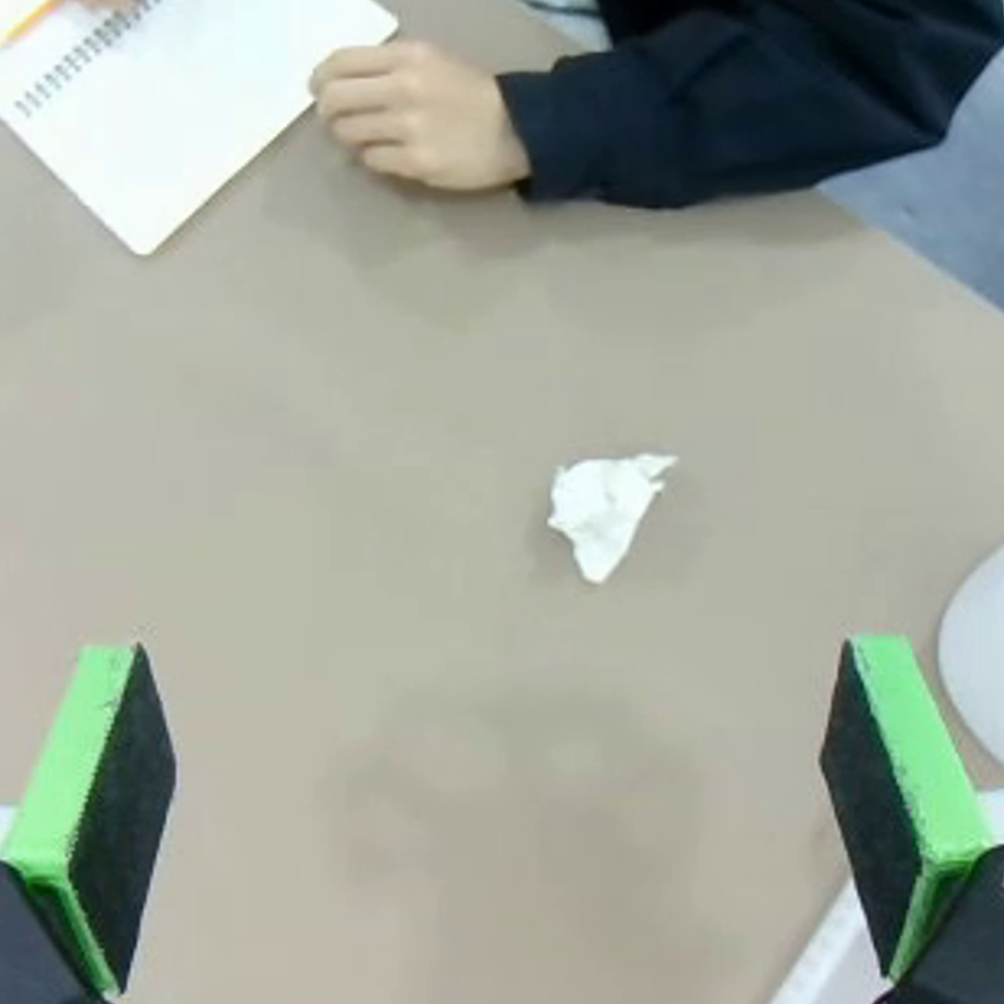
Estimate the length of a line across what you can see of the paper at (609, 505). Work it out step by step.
Actual size ≈ 4.9 cm
Opposite edges: (559, 477), (641, 524)
Size in pixels = √((641 − 559)² + (524 − 477)²) = 95 px
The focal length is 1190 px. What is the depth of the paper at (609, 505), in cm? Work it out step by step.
Distance from the camera = focal length × actual size / size in pixels = 1190 × 4.9 / 95 = 61.4 cm
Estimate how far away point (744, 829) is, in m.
0.57
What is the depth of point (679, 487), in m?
0.62
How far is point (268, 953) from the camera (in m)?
0.54
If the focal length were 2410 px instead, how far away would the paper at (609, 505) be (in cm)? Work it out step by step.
Distance from the camera = focal length × actual size / size in pixels = 2410 × 4.9 / 95 = 124.3 cm
